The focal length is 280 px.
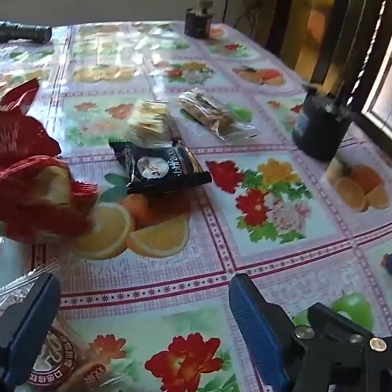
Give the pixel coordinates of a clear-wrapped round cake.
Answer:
(61, 357)

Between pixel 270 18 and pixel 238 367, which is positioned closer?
pixel 238 367

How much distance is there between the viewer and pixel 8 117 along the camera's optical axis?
0.176 metres

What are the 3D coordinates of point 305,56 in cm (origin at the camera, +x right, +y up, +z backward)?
(56.9, 67.7, -117.8)

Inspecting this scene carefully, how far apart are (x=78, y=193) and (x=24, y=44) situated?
0.451m

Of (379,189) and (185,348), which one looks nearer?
(185,348)

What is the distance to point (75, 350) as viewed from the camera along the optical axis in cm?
10.1

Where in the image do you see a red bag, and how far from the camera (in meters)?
[32, 177], 0.135 meters

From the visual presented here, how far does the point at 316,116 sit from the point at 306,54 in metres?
1.184

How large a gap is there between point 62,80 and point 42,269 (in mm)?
267

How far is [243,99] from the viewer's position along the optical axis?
13.51 inches

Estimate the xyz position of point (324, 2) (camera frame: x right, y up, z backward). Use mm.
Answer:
(668, 904, -982)

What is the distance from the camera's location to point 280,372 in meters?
0.066

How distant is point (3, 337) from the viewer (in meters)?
0.059

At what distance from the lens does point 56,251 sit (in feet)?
0.519

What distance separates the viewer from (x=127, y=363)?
0.405ft

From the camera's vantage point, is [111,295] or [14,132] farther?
[14,132]

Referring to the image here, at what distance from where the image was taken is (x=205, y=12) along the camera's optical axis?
500 mm

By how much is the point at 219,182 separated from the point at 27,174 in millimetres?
147

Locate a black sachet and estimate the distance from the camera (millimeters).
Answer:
(162, 168), 200 millimeters
